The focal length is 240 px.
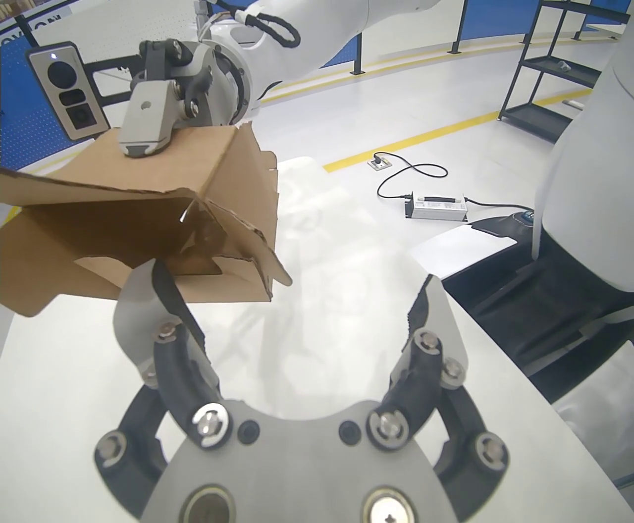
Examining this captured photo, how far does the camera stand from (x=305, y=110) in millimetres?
2296

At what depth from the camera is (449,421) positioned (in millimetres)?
70

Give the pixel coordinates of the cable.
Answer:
(421, 168)

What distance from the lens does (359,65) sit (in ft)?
8.728

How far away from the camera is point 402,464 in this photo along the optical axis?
50 mm

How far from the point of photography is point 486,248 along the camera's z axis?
61.0 cm

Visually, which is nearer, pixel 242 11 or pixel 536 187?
pixel 242 11

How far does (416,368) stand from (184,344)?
74 mm

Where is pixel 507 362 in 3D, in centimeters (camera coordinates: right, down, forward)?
(21.7, 10.2, 23.8)

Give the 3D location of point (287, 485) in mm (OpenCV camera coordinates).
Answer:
(-3, 47, 48)

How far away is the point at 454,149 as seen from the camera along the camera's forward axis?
1551mm

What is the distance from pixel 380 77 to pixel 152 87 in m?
3.292

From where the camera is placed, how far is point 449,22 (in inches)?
103.60

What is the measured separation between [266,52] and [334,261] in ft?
0.829

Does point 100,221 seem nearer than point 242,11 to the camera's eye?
Yes

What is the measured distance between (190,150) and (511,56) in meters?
4.326

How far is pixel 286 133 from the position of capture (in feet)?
6.685

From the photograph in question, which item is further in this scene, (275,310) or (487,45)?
(487,45)
